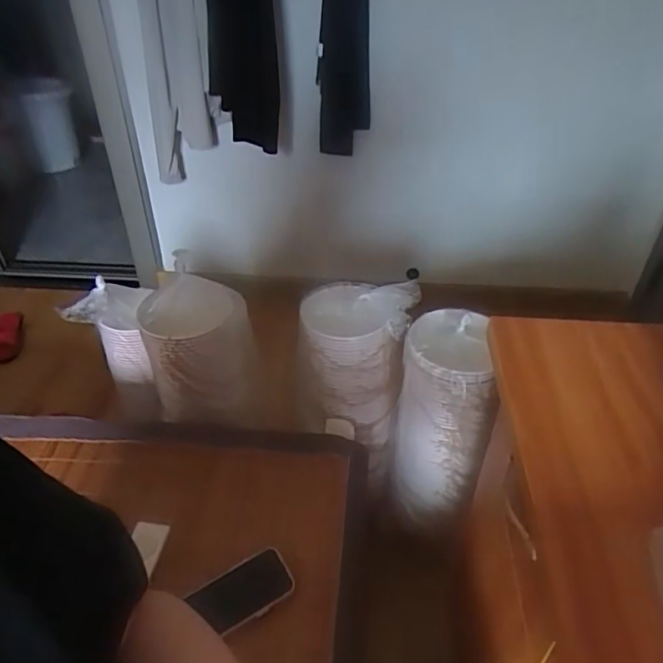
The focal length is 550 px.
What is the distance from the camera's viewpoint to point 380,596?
1.100 m

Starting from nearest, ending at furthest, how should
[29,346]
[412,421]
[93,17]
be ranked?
[412,421] < [93,17] < [29,346]

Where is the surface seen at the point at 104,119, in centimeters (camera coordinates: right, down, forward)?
(-76.7, -71.6, 184.6)

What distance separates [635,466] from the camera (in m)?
0.510

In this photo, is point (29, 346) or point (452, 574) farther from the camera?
point (29, 346)

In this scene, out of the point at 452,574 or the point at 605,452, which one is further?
the point at 452,574

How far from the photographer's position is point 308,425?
102.0 centimetres

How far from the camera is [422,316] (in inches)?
35.97

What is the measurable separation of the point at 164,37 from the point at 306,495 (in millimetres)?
1432

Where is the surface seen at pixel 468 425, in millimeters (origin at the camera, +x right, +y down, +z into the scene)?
(225, 155, 899)

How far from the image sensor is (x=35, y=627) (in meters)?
0.238

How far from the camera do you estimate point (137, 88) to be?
66.79 inches

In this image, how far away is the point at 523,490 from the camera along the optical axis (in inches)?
22.52

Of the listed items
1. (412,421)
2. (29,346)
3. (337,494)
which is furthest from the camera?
(29,346)

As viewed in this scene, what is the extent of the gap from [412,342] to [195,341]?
0.364 m

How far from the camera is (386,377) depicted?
3.299 feet

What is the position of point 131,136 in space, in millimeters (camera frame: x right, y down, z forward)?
(-654, -638, 1786)

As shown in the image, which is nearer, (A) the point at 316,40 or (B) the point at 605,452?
(B) the point at 605,452

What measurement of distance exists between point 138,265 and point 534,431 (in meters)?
1.806

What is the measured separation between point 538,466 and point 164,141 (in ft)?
5.186

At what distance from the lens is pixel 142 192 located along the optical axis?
1.867 metres

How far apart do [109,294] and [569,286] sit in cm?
160.3

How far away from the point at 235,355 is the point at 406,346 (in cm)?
31.4
